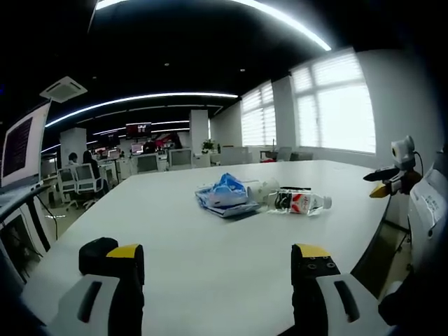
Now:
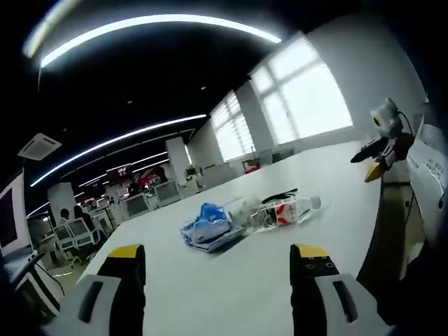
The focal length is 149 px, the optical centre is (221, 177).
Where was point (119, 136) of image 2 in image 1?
[146, 95]
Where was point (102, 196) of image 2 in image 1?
[115, 148]
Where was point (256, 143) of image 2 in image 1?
[279, 137]
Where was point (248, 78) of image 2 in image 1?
[289, 74]
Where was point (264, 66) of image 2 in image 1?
[307, 67]
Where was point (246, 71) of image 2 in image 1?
[287, 67]
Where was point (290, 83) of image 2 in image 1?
[328, 92]
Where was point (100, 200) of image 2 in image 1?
[112, 151]
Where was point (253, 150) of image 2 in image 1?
[273, 143]
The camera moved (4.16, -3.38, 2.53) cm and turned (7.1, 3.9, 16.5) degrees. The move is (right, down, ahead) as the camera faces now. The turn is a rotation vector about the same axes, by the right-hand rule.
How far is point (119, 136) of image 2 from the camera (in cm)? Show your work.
Match in image 1: (146, 95)
Lens distortion: too large to triangulate
Depth ≈ 345.1 cm
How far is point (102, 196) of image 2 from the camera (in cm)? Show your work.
Match in image 1: (115, 148)
Lens distortion: too large to triangulate
Depth ≈ 279.6 cm
